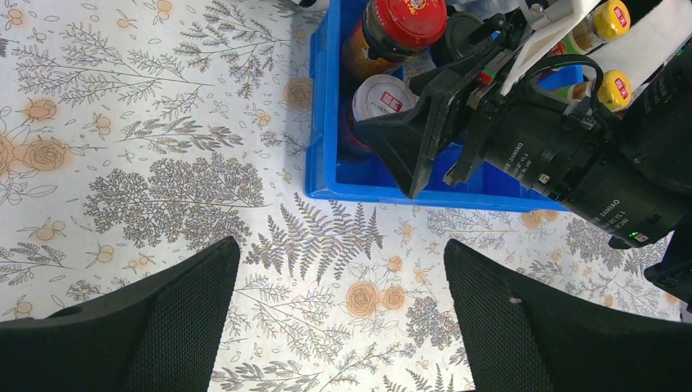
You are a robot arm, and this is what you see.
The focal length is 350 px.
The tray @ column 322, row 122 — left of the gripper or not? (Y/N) Y.
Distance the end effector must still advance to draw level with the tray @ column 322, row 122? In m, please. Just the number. 0.174
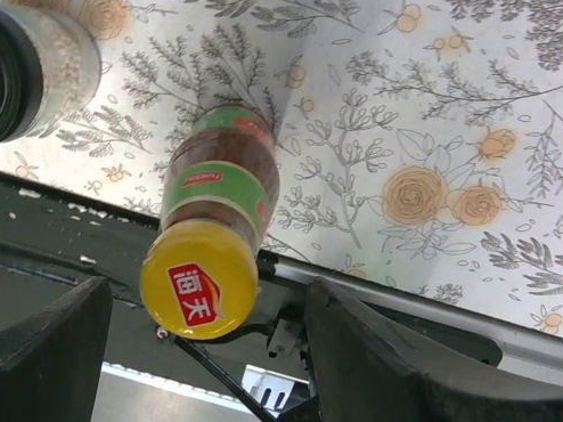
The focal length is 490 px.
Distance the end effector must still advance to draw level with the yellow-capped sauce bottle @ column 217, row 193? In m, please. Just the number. 0.032
